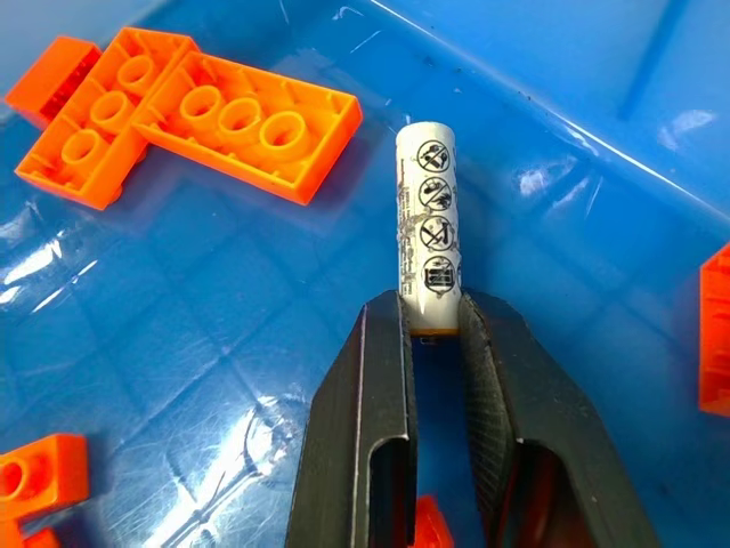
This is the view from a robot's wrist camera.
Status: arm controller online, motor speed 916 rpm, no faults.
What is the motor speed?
The motor speed is 916 rpm.
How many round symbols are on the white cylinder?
There are four round symbols on it.
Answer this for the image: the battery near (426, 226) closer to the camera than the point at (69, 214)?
yes
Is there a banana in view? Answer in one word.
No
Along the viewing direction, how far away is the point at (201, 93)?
13.4 centimetres
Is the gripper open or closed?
The gripper is partly open, with its jaws on either side of a white cylinder.
